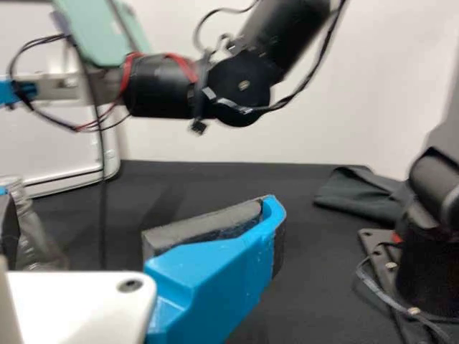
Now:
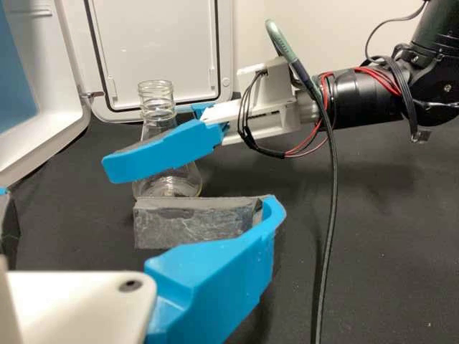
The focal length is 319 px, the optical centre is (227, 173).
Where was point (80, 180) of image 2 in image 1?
out of view
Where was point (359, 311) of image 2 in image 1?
out of view
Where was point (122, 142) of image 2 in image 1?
out of view
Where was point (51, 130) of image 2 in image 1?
out of view
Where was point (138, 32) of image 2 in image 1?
[11, 116]
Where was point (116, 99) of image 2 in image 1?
out of view
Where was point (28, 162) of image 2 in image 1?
out of view
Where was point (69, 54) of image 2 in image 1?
out of view
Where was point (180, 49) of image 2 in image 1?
[58, 129]
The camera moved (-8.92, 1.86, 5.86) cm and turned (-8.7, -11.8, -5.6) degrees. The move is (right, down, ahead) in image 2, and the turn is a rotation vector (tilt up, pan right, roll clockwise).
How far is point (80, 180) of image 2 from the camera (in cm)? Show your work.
Match in image 1: out of view, so can't triangulate
Estimated depth ≈ 42.1 cm
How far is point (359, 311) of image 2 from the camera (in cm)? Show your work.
Match in image 1: out of view, so can't triangulate
Estimated depth ≈ 24.5 cm
